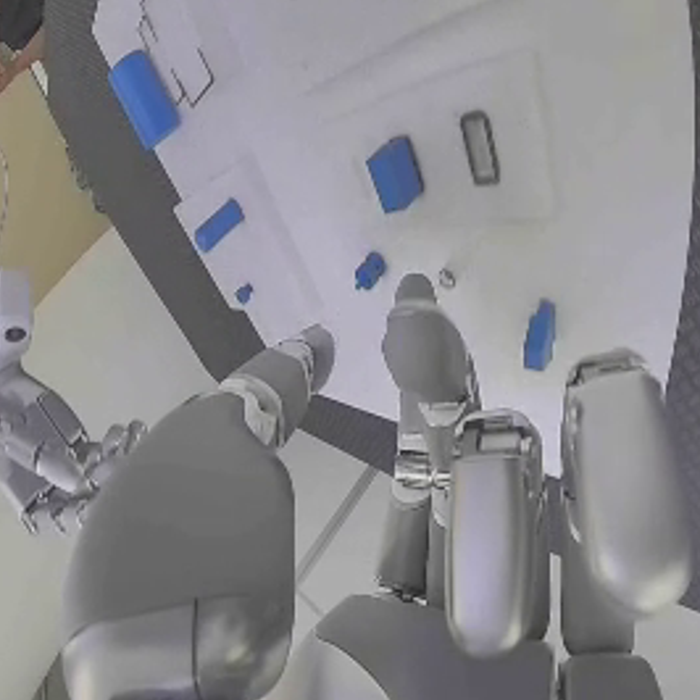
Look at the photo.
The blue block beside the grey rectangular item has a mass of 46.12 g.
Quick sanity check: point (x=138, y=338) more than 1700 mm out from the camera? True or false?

false

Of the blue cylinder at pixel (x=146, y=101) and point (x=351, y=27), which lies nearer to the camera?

point (x=351, y=27)

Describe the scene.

Grey robotic fingers reach over a white surface that holds several blue pieces of different shapes and a grey rounded rectangular item. Another robotic hand is visible at the left. A tiled floor and a tan surface can be seen beyond the table.

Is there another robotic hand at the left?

Yes, another robotic hand is visible at the left.

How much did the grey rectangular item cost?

Can't tell from the photo.

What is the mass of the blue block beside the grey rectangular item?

46.12 g

